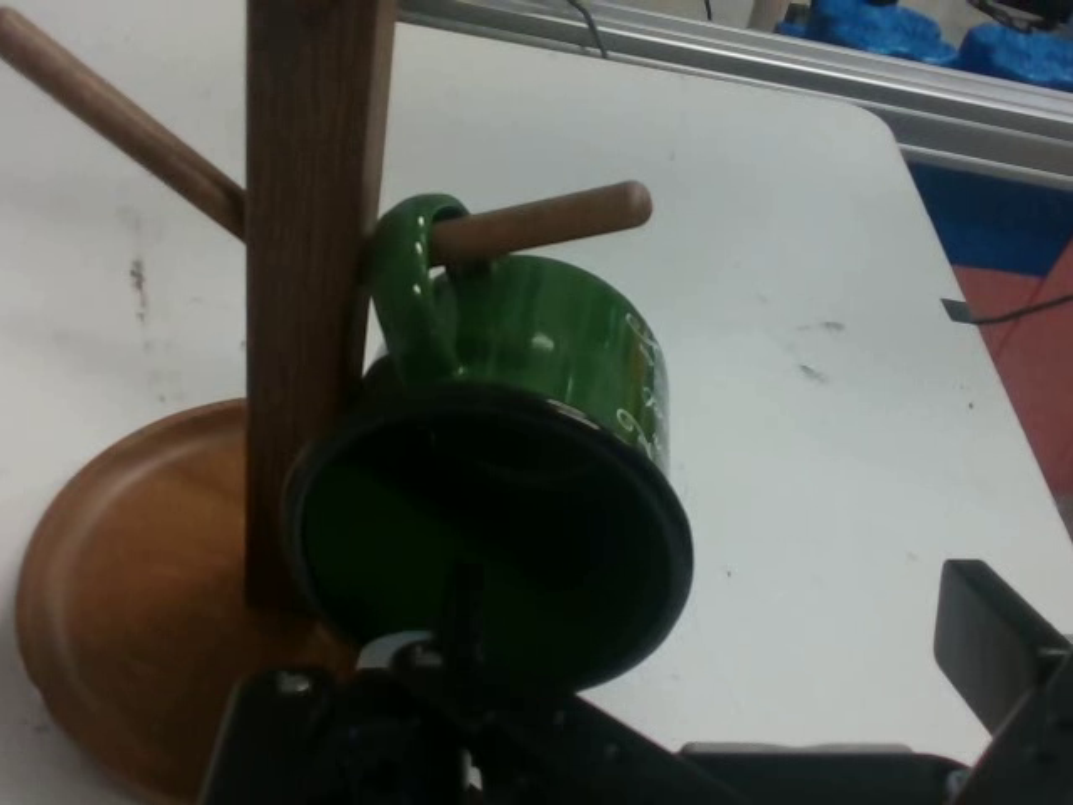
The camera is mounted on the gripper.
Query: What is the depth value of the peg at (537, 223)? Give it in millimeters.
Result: The camera is 205 mm from the peg at (537, 223).
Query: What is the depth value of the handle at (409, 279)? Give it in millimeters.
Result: The camera is 205 mm from the handle at (409, 279).
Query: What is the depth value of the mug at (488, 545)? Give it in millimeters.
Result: The camera is 264 mm from the mug at (488, 545).
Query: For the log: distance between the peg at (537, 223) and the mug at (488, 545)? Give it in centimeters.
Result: About 9.5 cm, straight-line.
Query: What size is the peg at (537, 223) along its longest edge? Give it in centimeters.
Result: Roughly 4.7 cm.
